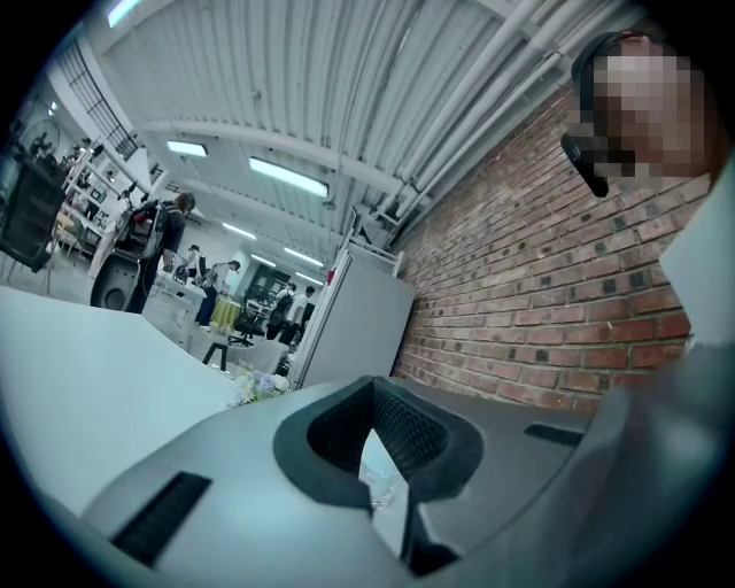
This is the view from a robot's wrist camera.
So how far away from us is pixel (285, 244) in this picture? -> 4.14 m
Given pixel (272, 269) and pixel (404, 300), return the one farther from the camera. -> pixel (272, 269)
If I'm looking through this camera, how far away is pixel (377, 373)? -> 1.01 m
